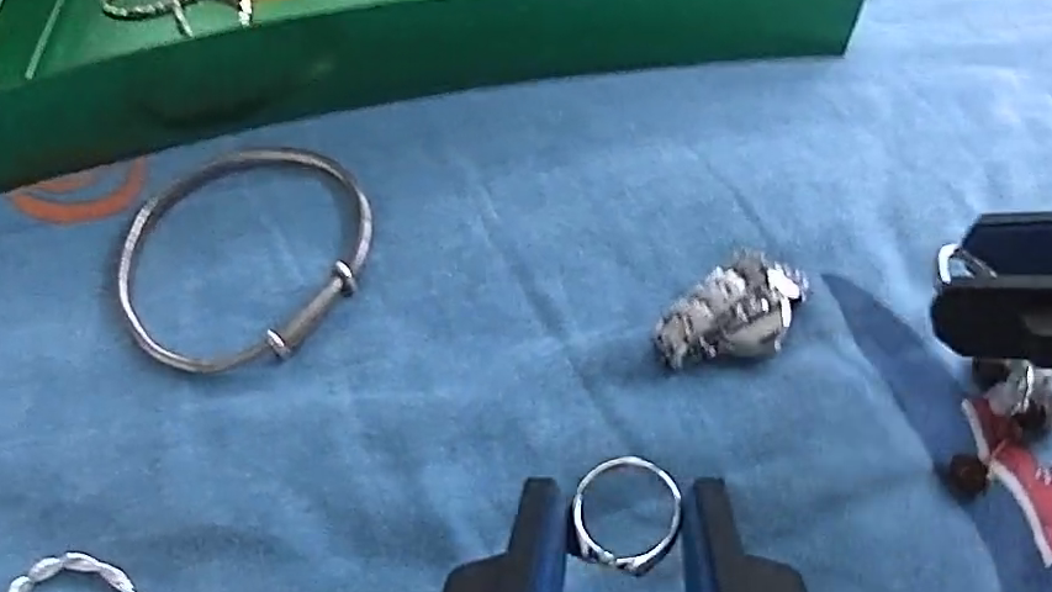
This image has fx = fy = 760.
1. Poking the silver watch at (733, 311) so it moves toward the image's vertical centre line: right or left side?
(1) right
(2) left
1
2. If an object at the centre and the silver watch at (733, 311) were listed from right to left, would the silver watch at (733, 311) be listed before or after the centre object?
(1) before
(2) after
1
